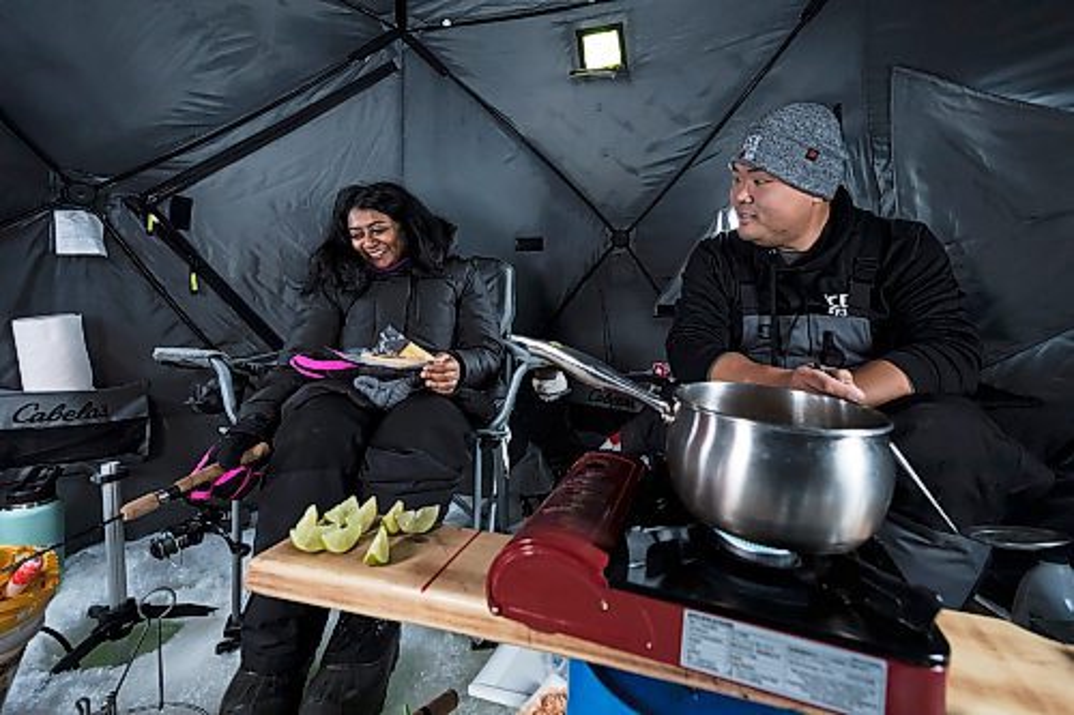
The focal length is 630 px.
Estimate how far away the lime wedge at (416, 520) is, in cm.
88.2
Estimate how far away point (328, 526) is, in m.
0.81
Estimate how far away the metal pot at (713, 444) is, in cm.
56.2
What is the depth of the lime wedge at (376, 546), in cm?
76.5
